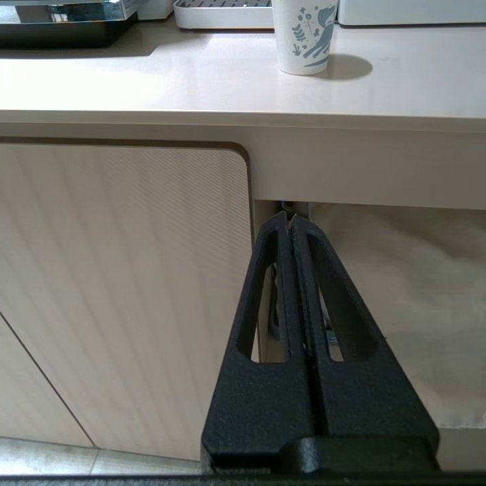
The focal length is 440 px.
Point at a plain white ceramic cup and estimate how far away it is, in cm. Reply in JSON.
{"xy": [312, 41], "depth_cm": 43.3}
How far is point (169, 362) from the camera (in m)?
0.709
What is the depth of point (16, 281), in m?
0.617
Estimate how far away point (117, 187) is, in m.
0.475
